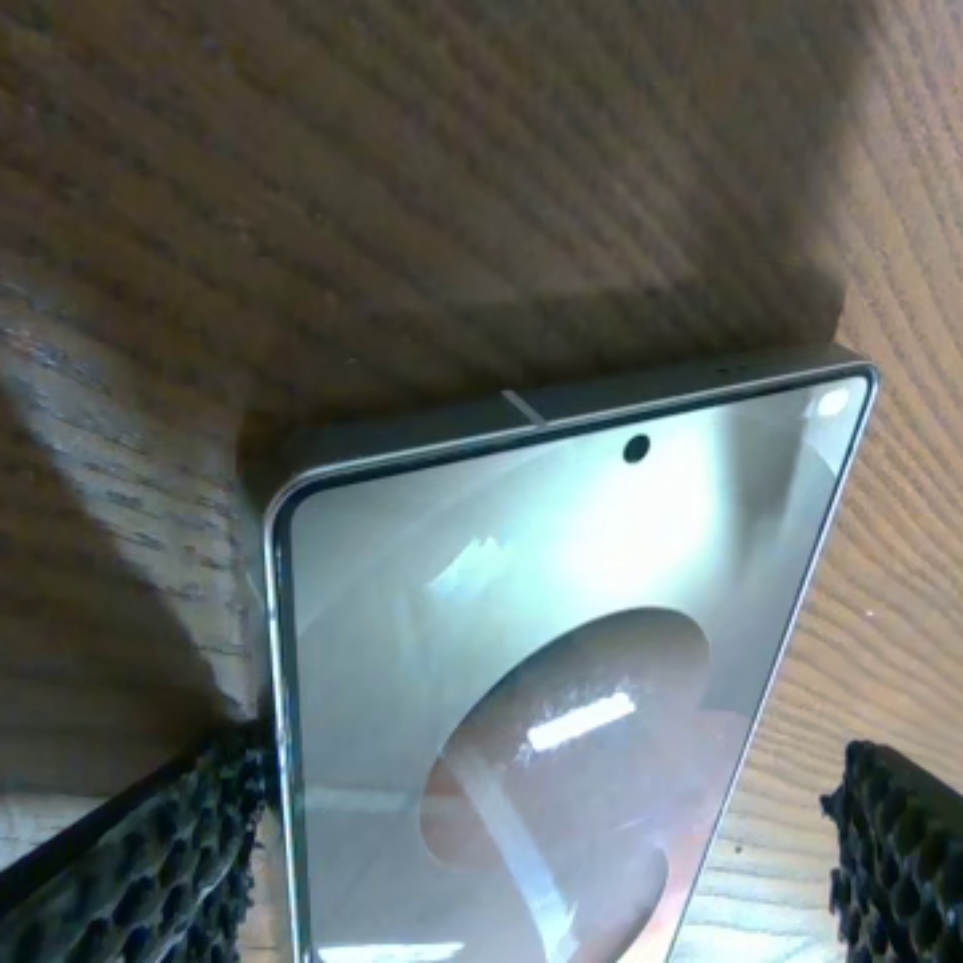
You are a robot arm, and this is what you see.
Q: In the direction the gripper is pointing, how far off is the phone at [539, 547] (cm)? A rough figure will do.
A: 1
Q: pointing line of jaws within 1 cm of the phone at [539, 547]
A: no
